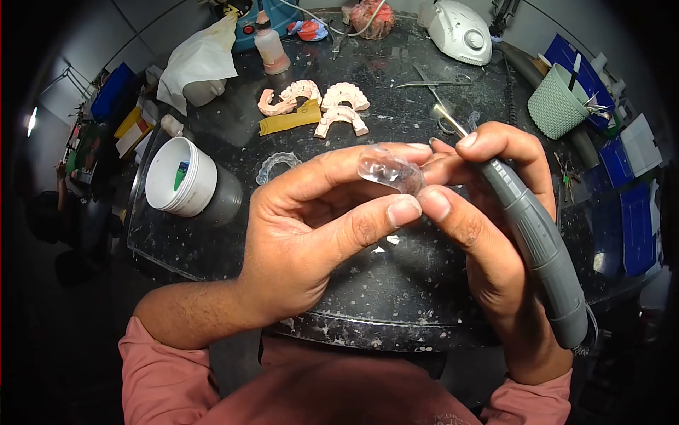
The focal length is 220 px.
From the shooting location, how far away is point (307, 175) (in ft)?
0.341

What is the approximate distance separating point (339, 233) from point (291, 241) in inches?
1.11

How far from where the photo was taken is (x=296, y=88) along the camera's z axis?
0.849 ft

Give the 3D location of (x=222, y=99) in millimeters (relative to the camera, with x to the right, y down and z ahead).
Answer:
(-211, -200, 292)

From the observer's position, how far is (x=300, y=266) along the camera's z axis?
0.106m

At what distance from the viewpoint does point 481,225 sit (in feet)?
0.299

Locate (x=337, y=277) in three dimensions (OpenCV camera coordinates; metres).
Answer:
(-0.008, 0.063, 0.218)

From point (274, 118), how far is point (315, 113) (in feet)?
0.182

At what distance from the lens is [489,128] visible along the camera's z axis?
0.078 meters

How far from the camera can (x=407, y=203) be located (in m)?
0.098

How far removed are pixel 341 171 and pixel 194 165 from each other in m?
0.198

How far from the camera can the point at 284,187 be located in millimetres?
109

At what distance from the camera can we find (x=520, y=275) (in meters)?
0.087

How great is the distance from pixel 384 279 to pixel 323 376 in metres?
0.170

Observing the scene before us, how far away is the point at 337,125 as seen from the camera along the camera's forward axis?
256mm

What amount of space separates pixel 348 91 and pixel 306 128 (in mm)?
75

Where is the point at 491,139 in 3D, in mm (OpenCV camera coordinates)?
(65, -34, 76)
